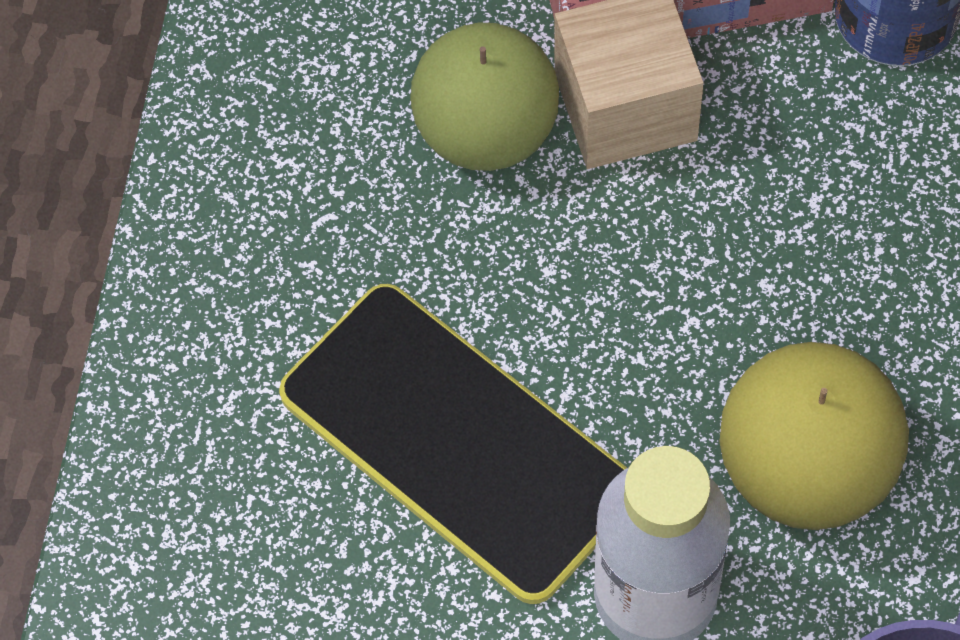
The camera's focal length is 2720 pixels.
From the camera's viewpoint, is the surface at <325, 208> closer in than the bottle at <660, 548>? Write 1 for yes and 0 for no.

0

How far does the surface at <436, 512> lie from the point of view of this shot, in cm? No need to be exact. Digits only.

107

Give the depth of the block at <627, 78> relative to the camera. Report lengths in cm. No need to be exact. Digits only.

110

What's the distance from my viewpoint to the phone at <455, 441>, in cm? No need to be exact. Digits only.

108

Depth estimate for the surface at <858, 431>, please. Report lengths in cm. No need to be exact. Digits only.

102

